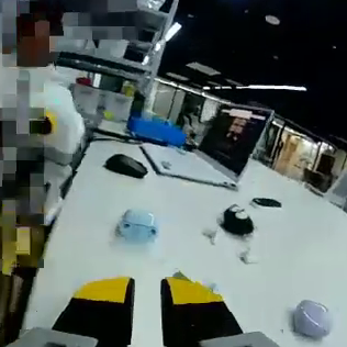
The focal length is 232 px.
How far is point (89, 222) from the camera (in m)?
0.30
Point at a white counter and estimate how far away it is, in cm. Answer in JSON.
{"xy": [172, 220], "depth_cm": 37.1}
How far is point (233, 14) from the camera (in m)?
2.76
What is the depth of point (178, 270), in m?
0.25
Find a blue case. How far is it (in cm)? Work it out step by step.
Pixel: (135, 226)
Opposite edges: (117, 226), (157, 226)
Apparent size = 157 - 117 = 40 px
Physical size ≈ 5.3 cm
Distance = focal length * physical size / apparent size = 232 * 5.3 / 40 = 30.7 cm
